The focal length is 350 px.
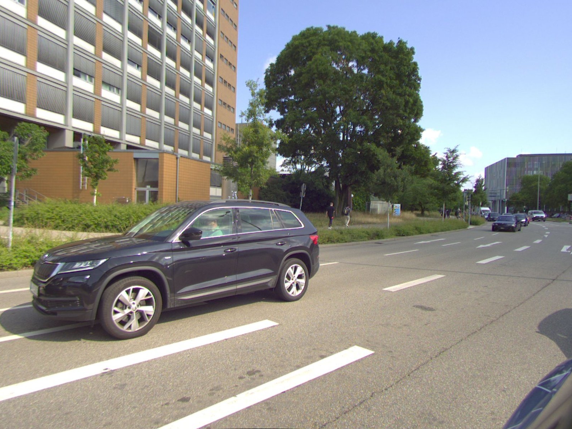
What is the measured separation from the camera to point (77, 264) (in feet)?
13.1

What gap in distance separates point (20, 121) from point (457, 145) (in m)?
35.5

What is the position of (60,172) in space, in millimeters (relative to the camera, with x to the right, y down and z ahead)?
(-17454, -3099, 26297)

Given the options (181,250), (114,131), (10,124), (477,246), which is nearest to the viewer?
(181,250)

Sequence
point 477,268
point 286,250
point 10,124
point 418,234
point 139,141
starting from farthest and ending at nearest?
point 139,141 → point 10,124 → point 418,234 → point 477,268 → point 286,250

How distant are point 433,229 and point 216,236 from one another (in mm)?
23741

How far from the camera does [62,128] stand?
29628 mm

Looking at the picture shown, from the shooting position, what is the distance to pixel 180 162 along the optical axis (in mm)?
26633

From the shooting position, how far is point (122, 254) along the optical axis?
4.09 metres

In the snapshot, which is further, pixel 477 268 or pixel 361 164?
pixel 361 164

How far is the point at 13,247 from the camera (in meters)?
8.14

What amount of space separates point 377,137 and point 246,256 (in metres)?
31.4

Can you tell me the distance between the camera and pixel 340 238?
17.2 metres

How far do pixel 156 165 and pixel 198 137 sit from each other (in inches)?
991

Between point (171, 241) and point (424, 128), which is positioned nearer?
point (171, 241)

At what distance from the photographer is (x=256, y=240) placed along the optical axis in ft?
17.8

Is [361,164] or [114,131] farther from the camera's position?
[114,131]

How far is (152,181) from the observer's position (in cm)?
2763

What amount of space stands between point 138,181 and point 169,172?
2.70 m

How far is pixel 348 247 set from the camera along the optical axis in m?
15.6

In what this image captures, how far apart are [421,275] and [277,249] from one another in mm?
4652

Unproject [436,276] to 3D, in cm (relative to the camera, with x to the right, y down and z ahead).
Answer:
(356, 141, 874)

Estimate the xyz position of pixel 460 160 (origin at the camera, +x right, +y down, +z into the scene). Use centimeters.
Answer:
(1438, -430, 3044)
